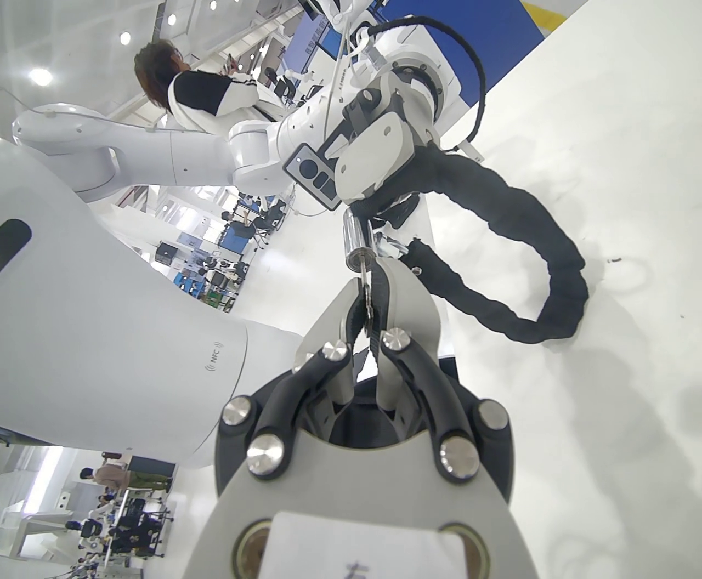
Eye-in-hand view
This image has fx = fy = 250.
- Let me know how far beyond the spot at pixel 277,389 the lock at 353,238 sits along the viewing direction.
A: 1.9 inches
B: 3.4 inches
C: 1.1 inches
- B
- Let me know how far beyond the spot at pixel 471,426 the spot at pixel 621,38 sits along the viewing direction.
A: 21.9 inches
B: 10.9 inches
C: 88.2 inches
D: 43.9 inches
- B
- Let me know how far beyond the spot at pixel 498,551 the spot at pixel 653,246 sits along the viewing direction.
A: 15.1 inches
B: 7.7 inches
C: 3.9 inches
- B
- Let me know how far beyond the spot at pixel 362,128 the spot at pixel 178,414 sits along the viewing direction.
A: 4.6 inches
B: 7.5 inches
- A
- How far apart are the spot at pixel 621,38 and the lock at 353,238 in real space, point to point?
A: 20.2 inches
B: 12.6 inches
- A
